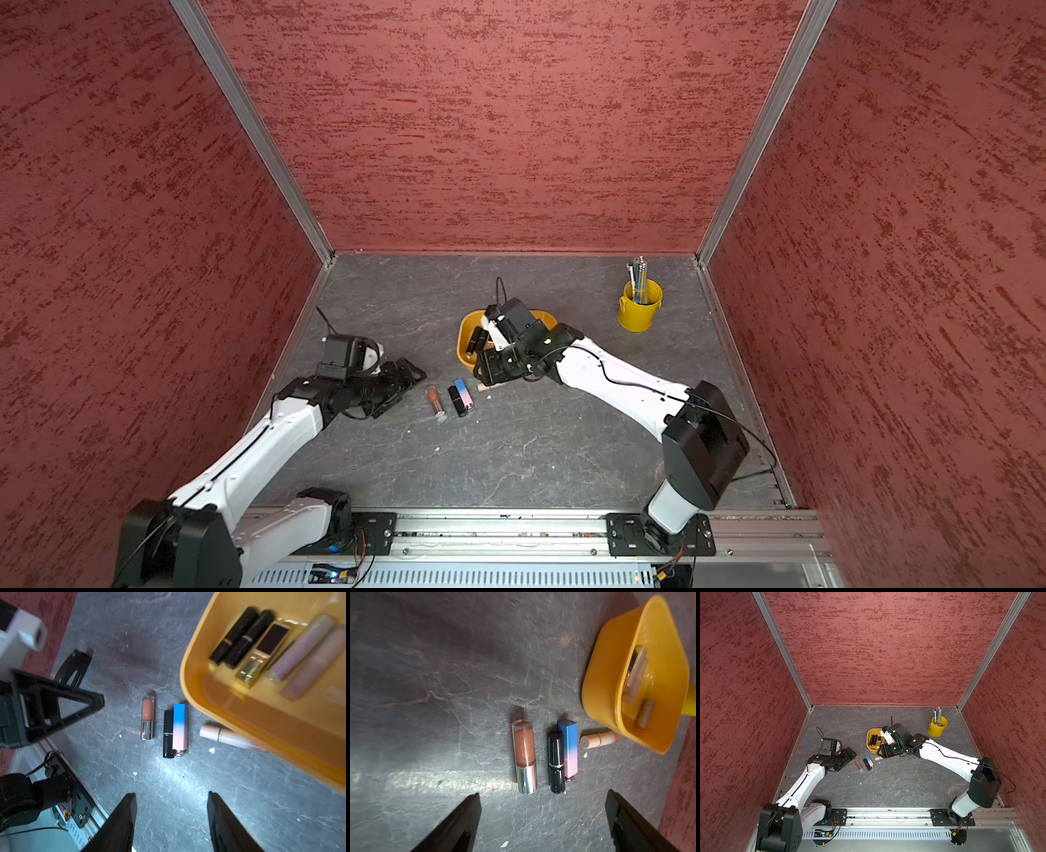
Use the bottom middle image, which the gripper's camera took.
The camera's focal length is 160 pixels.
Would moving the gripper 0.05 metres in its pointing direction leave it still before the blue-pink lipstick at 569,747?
Yep
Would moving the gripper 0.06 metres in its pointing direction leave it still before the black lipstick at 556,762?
Yep
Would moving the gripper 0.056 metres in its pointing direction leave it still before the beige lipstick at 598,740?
Yep
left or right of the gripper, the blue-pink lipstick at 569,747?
Hmm, right.
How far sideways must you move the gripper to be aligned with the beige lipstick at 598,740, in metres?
Estimate: 0.084 metres right.
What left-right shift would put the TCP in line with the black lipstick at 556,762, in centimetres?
Close to 1.6 centimetres right.
